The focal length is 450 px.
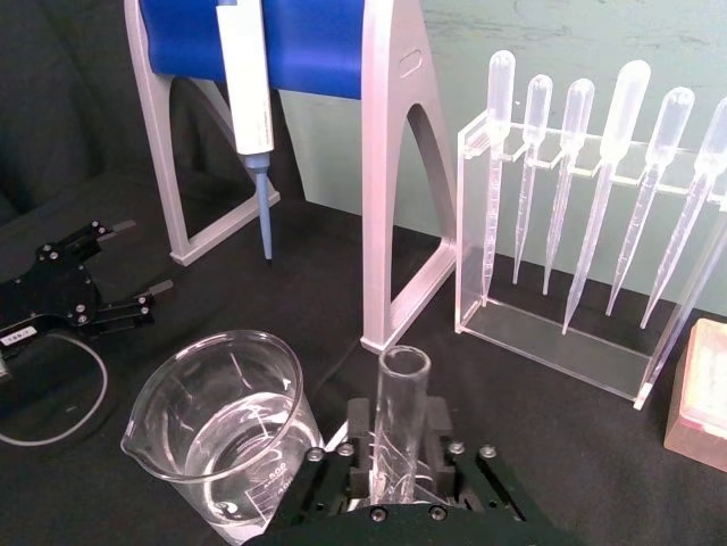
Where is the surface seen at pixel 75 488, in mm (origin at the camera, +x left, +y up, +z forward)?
(218, -163, 336)

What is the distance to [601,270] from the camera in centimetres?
72.7

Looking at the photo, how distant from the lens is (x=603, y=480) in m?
0.295

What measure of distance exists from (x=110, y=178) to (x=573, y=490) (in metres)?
0.771

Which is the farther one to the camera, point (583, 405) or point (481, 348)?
point (481, 348)

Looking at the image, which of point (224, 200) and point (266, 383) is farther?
point (224, 200)

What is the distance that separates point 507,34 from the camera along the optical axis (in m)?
0.614

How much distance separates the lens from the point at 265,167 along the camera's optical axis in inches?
14.42

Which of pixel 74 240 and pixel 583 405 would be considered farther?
pixel 74 240

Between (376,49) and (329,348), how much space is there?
249mm

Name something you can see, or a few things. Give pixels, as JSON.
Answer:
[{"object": "beaker", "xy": [217, 422]}, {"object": "test tube", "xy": [400, 393]}]

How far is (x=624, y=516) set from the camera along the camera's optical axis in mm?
278

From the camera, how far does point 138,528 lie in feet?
1.015

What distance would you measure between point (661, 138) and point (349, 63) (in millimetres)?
190

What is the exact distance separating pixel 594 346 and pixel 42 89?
2.579ft

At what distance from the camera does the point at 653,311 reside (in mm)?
397

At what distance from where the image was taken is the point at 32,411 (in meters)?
0.393

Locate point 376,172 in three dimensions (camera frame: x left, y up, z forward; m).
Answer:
(-0.010, 0.070, 0.310)
